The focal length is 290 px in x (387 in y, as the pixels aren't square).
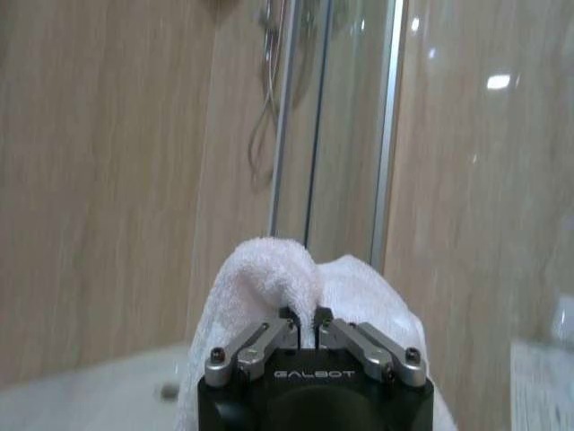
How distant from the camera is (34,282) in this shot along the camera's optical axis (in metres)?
0.753

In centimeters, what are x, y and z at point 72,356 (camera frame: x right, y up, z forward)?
(-62.3, -28.8, 82.3)

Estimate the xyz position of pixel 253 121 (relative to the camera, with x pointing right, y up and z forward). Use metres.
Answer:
(-0.135, 0.270, 1.048)

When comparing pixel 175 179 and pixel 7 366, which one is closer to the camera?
pixel 7 366

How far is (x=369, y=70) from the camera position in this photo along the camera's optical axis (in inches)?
30.46

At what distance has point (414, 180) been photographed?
0.791 m

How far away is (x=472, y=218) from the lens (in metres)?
0.718

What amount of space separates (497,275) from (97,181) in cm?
108.2

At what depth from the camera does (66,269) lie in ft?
2.643

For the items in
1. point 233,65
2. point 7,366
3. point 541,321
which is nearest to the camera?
point 541,321

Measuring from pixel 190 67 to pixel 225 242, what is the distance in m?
0.504

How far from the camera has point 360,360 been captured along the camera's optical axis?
0.139 metres

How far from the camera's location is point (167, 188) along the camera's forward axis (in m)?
1.022

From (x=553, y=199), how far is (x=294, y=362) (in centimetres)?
76.6

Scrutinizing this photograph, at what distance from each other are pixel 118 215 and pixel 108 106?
246mm

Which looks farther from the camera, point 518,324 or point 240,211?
point 240,211

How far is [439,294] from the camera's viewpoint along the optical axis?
2.436ft
